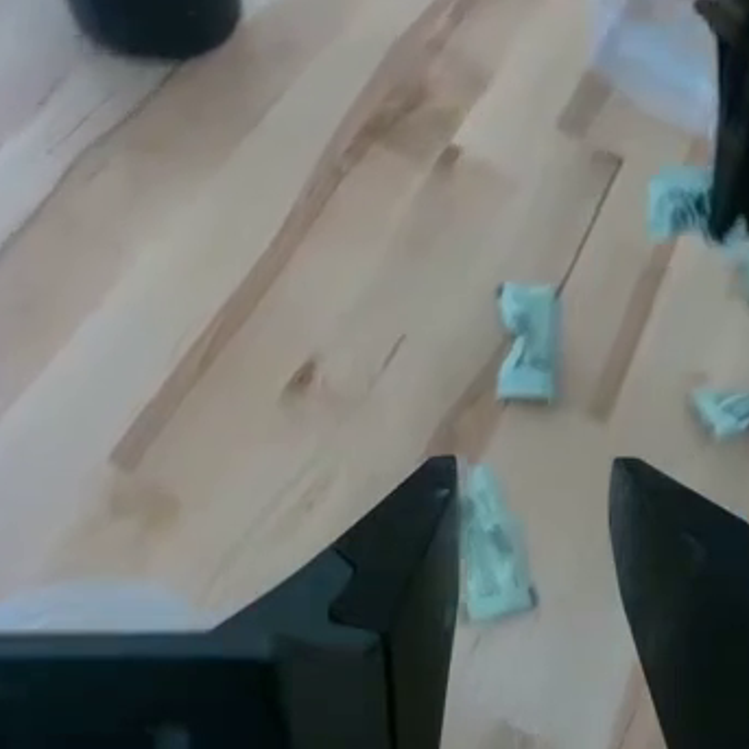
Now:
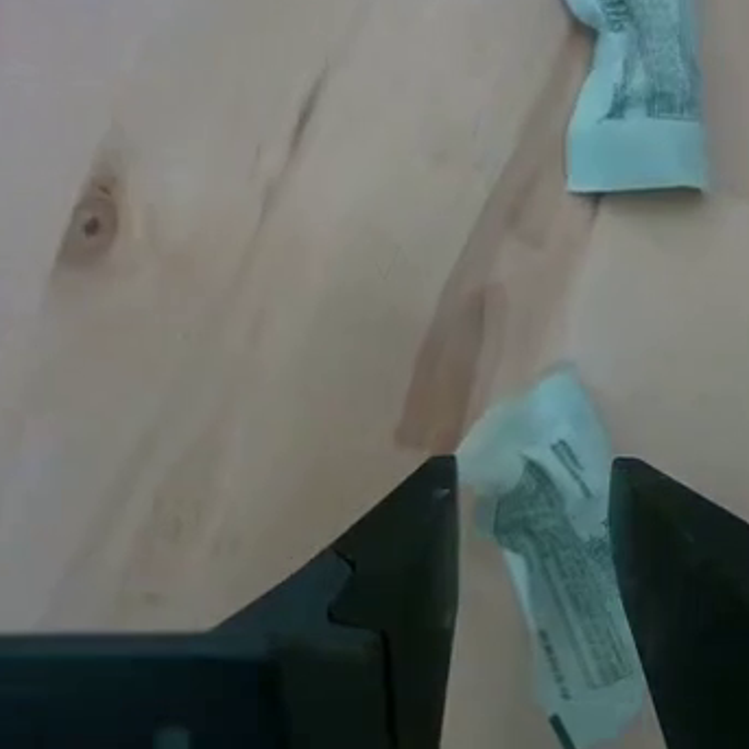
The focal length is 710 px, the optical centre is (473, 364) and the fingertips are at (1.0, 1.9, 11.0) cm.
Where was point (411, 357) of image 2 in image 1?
[420, 452]
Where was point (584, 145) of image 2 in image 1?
[504, 377]
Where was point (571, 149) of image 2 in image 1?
[499, 378]
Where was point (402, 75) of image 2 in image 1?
[435, 341]
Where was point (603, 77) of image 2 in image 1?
[515, 352]
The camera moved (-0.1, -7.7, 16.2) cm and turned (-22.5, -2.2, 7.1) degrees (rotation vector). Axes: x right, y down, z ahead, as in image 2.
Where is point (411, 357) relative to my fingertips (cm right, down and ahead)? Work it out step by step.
Match in image 1: (420, 452)
Lens distortion: small
With the camera's turn undone = (420, 452) rotated by (22.5, 2.2, -7.1) degrees = (440, 173)
Disparity in y = 173 - 357 = -184 px
Pixels from centre = 173 - 364 = -191 px
Depth = (focal length × move down - pixels from centre × move ahead) / disparity = (710 × (-7.7) - (-191) × 16.2) / (-184) = (-5467 - (-3094.2)) / (-184) = -2372.8 / (-184) = 12.9 cm
Right of the camera = (x - centre x) × depth / focal length = (411 - 473) × 12.9 / 710 = -1.1 cm
Down from the camera = (y - centre y) × depth / focal length = (357 - 364) × 12.9 / 710 = -0.1 cm
Offset = (right, down, depth) - fingertips = (-1.1, -0.1, 12.9) - (1.0, 1.9, 11.0) = (-2.1, -2.0, 1.9) cm
Between the fingers? no
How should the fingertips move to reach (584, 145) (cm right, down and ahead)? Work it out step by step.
Match in image 1: (504, 377)
Lens distortion: small
With the camera's turn undone = (504, 377) rotated by (22.5, 2.2, -7.1) degrees = (518, 79)
Disparity in x = 518 - 584 = -66 px
Pixels from centre = 518 - 473 = 45 px
Depth = (focal length × move right - pixels from centre × move ahead) / disparity = (710 × (-0.1) - 45 × 16.2) / (-66) = (-71 - 729) / (-66) = -800 / (-66) = 12.1 cm
Right of the camera = (x - centre x) × depth / focal length = (584 - 473) × 12.1 / 710 = 1.9 cm
Down from the camera = (y - centre y) × depth / focal length = (145 - 364) × 12.1 / 710 = -3.7 cm
Offset = (right, down, depth) - fingertips = (1.9, -3.7, 12.1) - (1.0, 1.9, 11.0) = (0.9, -5.6, 1.1) cm
Between the fingers? no
